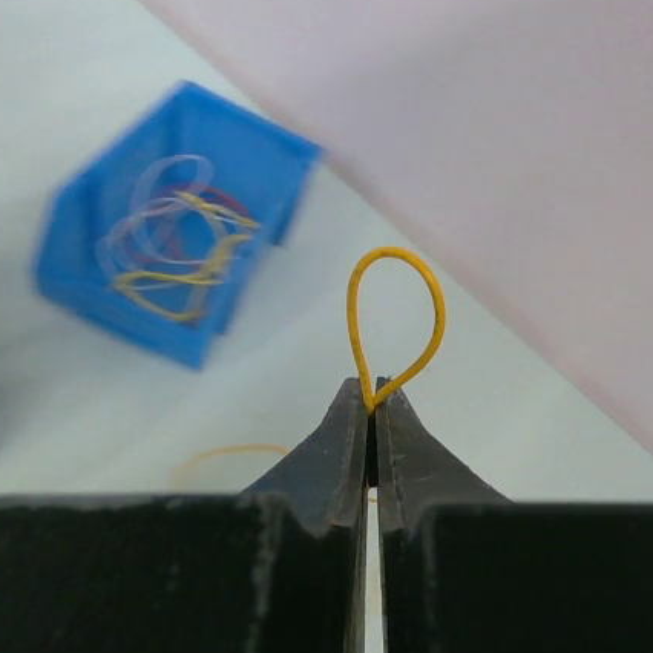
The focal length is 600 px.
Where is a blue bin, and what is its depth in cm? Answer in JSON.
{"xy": [264, 163], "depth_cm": 61.3}
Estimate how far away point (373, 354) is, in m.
0.61
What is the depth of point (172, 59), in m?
0.77
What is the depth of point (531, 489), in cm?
58.6
